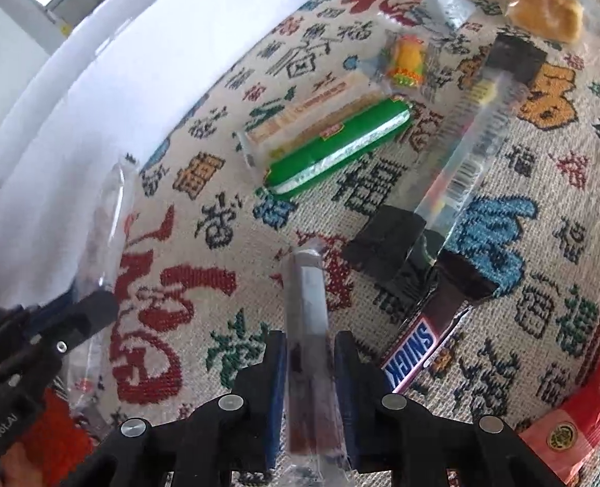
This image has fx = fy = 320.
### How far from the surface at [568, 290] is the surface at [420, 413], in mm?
113 mm

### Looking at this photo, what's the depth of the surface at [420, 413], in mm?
72 mm

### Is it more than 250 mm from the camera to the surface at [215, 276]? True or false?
False

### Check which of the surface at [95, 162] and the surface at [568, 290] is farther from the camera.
The surface at [95, 162]

